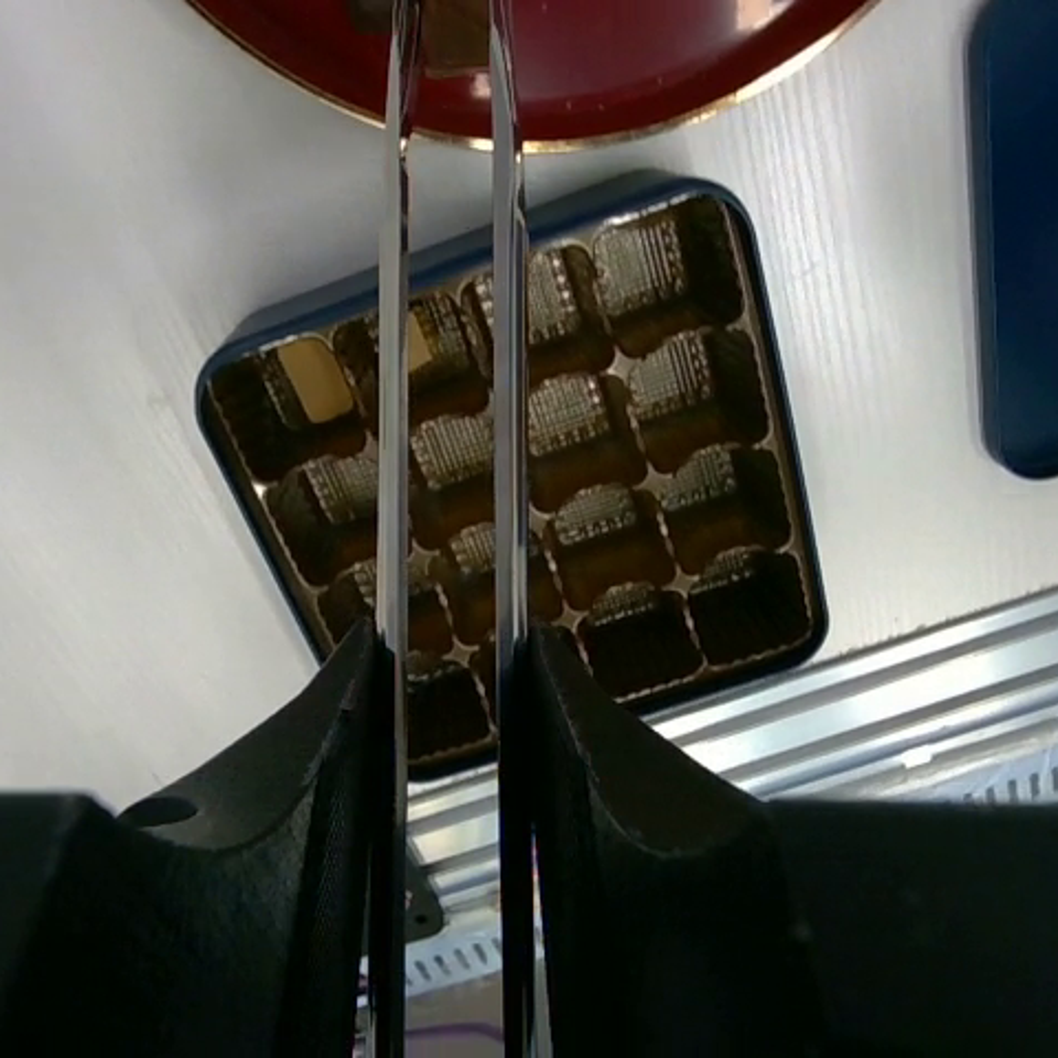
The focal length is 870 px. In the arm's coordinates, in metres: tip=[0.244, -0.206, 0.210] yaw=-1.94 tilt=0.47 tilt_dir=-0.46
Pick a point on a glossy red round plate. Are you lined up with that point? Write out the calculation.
Glossy red round plate: at (609, 67)
Spot straight below the gripper: (435, 389)
Gap right in the picture ~ 0.058 m
Gap up in the picture ~ 0.104 m
Picture right, in the arm's axes = (cos(yaw), sin(yaw)) = (cos(-1.94), sin(-1.94)) = (-0.361, -0.933)
Picture up, in the arm's axes = (-sin(yaw), cos(yaw)) = (0.933, -0.361)
Move = gap right * picture right + gap up * picture up = 0.058 * (-0.361, -0.933) + 0.104 * (0.933, -0.361) = (0.076, -0.092) m
Goal = tip + move = (0.244, -0.206) + (0.076, -0.092) = (0.320, -0.298) m
Distance to move = sqrt(0.076**2 + (-0.092)**2) = 0.119 m
Lined up (within 0.02 m)? 0.119 >= 0.02, so no
